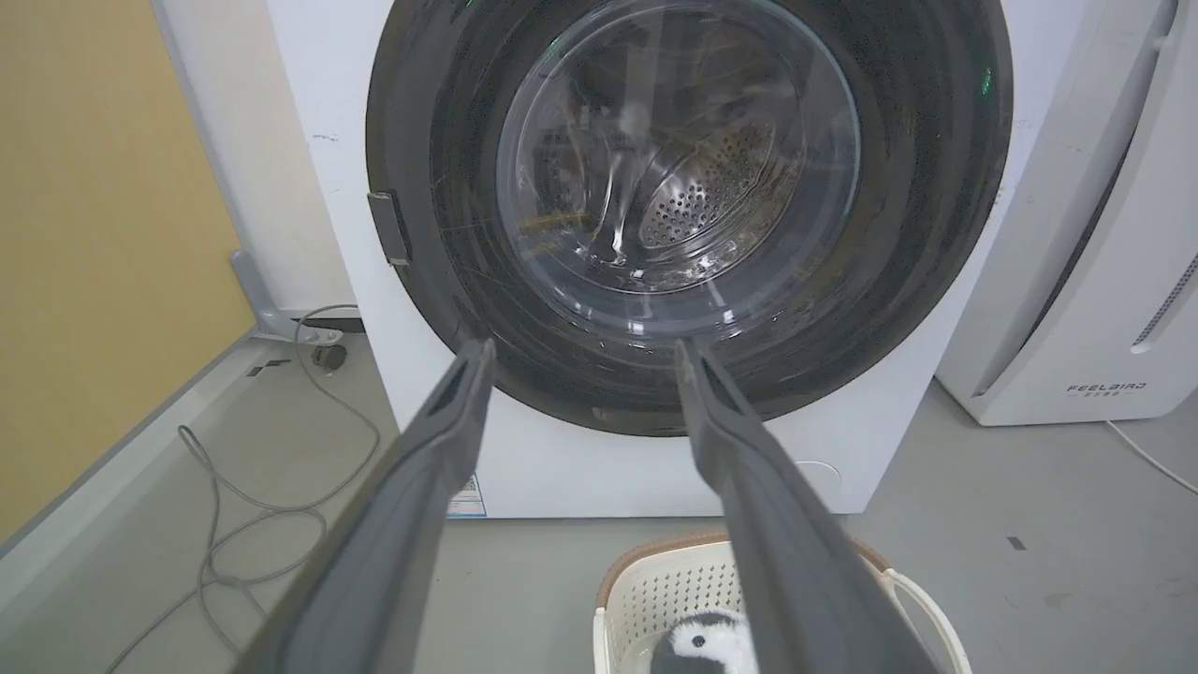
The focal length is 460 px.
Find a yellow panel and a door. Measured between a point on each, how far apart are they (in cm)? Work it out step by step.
Yellow panel: pixel (94, 234), depth ≈ 67.9 cm
Door: pixel (936, 234), depth ≈ 36.0 cm
Offset across the image ≈ 106.3 cm
Depth offset = 67.9 - 36.0 = 31.9 cm
Distance = sqrt(offset across the image^2 + depth offset^2) = sqrt(106.3^2 + 31.9^2) = 111.0 cm
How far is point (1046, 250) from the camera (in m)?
0.628
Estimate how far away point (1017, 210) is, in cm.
67.2
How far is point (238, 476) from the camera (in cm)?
76.1
